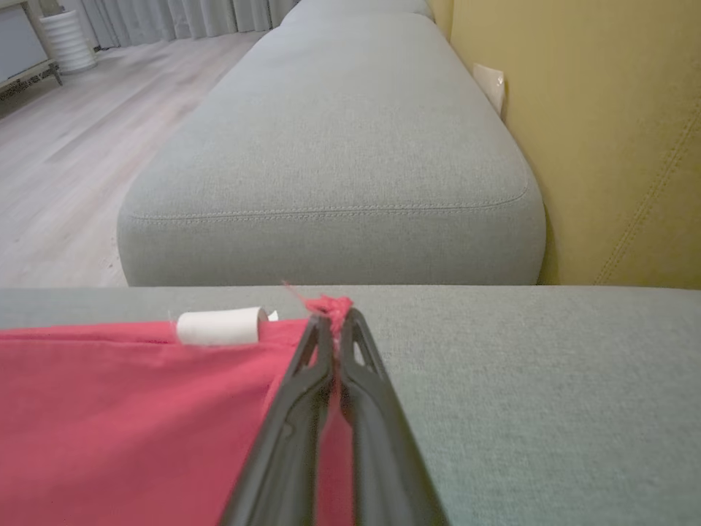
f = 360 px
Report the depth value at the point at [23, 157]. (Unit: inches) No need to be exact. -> 59 inches.
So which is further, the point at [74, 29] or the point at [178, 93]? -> The point at [74, 29].
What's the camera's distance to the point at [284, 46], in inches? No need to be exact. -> 35 inches.
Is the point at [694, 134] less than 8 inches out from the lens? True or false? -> False.
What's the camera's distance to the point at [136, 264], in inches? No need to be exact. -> 18 inches.
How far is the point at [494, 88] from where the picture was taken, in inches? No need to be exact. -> 26 inches.
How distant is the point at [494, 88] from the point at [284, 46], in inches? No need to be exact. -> 20 inches.
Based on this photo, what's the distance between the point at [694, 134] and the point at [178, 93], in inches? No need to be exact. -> 88 inches.
